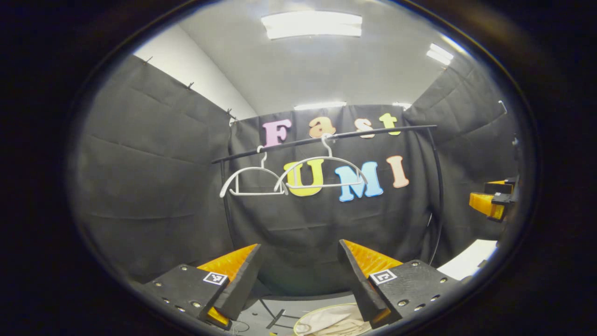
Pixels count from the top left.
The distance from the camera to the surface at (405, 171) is 960 mm.
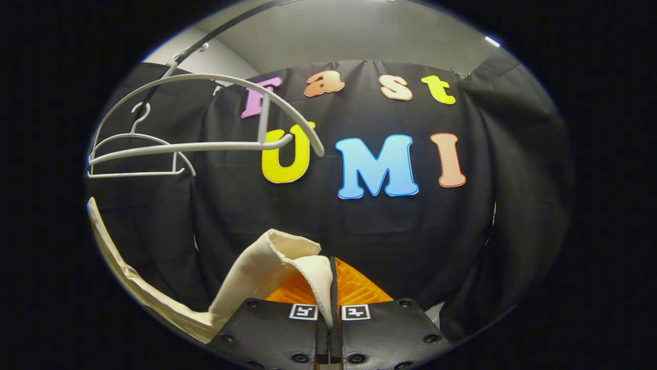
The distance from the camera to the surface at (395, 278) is 619 mm.
